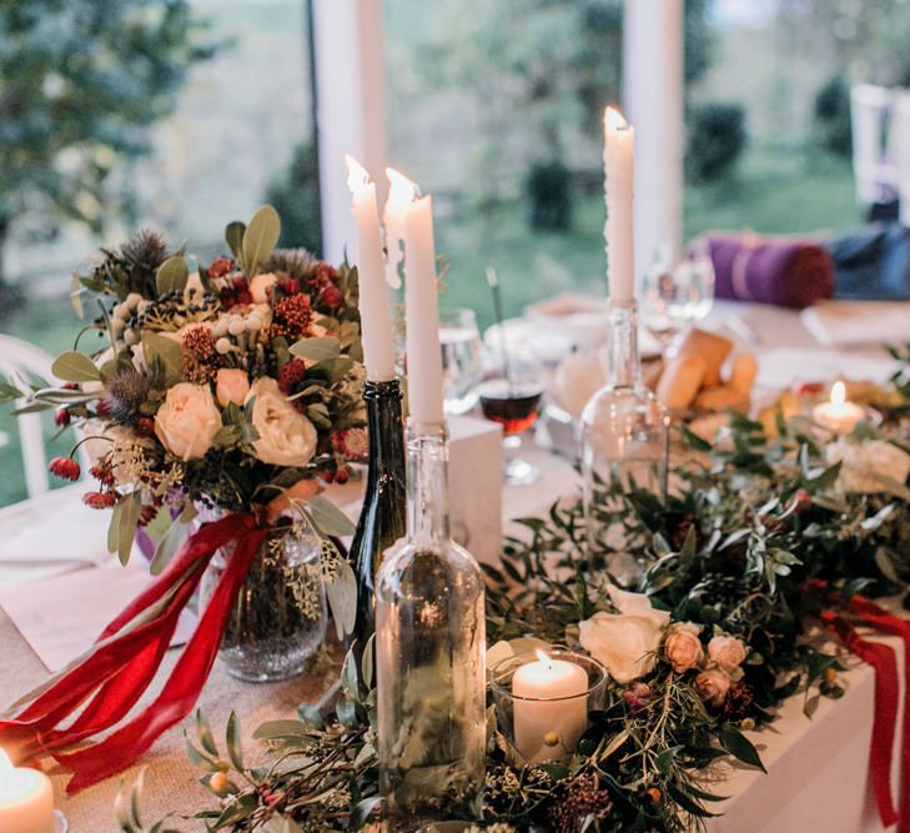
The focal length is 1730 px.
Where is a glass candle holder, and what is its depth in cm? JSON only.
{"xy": [546, 701], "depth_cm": 132.6}
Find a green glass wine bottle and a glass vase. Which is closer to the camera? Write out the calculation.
Green glass wine bottle: at (380, 498), depth ≈ 146.0 cm
Glass vase: at (621, 453), depth ≈ 169.3 cm
Depths: 146.0 < 169.3
Closer: green glass wine bottle
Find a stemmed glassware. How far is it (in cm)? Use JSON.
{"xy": [512, 399], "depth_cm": 198.3}
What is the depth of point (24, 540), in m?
1.914
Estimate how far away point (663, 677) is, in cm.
143.5
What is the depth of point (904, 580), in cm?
173.1
